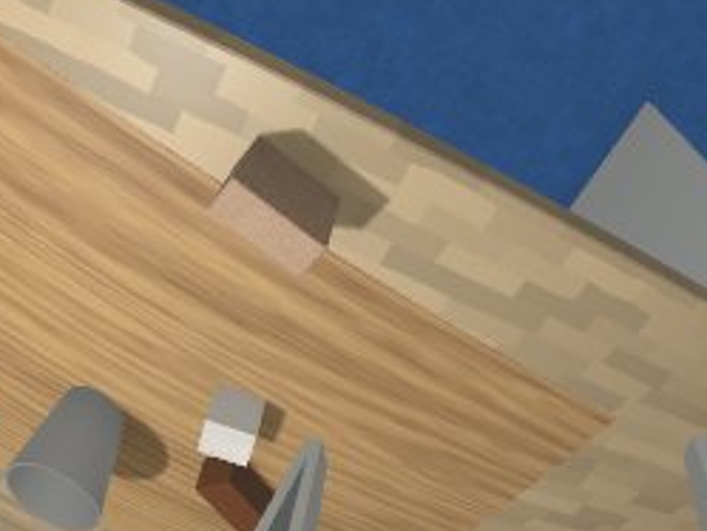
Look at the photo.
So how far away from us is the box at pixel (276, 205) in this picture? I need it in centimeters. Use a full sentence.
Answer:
The z-distance from the camera to the box at pixel (276, 205) is 33.4 cm.
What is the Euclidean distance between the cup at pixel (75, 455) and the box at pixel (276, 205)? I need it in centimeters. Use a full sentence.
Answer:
Between the cup at pixel (75, 455) and the box at pixel (276, 205), the distance is 26.2 cm.
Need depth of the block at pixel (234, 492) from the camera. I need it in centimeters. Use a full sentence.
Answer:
The block at pixel (234, 492) lies at roughly 50.4 cm from the camera.
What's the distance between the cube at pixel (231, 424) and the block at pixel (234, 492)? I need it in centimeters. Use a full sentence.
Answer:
Measured point to point, the cube at pixel (231, 424) and the block at pixel (234, 492) are 8.6 cm apart.
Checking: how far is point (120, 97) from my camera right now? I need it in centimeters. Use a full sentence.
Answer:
Point (120, 97) sits 36.8 cm from the camera.
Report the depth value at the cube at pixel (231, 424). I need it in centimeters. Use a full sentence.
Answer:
The distance from the camera to the cube at pixel (231, 424) is 45.6 cm.
